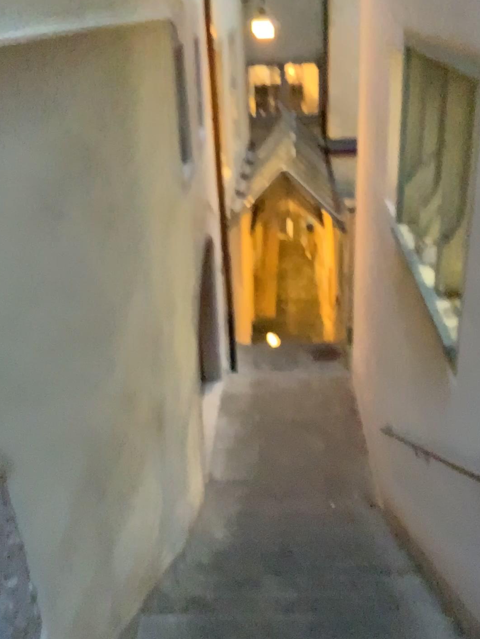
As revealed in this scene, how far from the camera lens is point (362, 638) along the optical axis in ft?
10.7

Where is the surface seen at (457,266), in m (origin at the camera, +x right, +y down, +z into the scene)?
(1.23, -0.30, 4.08)

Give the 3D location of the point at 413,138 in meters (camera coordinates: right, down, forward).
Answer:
(1.08, -1.13, 4.53)

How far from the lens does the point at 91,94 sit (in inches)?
116

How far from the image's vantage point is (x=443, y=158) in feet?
14.3

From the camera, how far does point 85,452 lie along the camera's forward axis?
2728 millimetres

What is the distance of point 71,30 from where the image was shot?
8.84 feet

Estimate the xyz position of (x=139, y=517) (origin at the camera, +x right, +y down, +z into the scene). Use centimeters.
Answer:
(-53, 103, 375)

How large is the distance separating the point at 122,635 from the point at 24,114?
239cm

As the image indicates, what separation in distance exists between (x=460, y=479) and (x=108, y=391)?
170 centimetres

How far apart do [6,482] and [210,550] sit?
10.1 ft

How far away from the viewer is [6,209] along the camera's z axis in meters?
2.05

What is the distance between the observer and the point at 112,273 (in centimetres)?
317

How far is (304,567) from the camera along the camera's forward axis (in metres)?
4.43

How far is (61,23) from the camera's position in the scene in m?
2.58

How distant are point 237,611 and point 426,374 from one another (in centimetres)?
168

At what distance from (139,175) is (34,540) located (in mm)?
2313

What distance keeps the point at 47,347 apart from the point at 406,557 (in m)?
3.16
